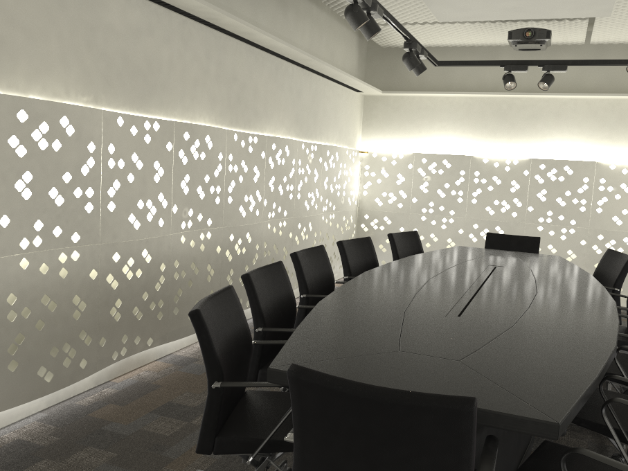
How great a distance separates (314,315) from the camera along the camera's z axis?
2251 millimetres

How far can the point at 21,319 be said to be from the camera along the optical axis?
8.59ft

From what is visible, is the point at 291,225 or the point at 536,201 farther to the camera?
the point at 536,201

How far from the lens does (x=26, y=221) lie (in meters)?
2.61

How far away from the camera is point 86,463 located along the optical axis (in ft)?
7.83

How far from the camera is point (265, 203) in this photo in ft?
15.9

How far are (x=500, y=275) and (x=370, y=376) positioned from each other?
2.03 m

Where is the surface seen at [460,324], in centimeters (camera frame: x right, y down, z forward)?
(53, 33, 224)

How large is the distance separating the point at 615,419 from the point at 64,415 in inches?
90.1

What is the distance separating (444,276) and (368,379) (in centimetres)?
178

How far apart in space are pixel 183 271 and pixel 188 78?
1183mm

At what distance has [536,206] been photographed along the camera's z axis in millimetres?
6187

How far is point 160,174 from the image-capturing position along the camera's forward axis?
3.54m

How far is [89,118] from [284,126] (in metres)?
2.32

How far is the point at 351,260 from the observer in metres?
3.82

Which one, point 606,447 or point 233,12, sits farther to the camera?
point 233,12

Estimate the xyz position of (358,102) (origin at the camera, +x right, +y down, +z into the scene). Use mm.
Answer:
(486, -1461, 6732)

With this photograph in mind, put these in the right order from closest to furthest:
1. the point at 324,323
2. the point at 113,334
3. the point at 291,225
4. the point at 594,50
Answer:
the point at 324,323 → the point at 113,334 → the point at 291,225 → the point at 594,50

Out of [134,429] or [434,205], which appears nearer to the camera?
[134,429]

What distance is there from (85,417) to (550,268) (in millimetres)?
2788

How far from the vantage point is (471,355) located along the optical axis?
1.86 metres

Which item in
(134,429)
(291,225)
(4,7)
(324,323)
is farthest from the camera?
(291,225)

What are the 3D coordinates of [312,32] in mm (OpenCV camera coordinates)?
(-12, -1772, 5380)
